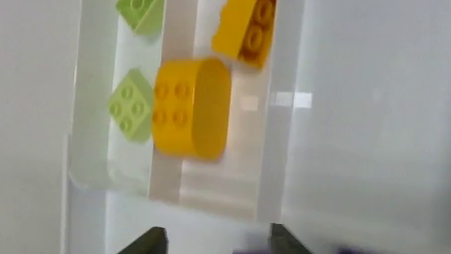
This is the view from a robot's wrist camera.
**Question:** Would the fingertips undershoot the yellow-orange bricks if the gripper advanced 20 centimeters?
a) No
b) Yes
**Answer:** a

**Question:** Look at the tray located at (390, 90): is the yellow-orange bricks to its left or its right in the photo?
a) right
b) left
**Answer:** b

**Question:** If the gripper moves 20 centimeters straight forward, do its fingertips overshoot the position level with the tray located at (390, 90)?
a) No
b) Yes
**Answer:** b

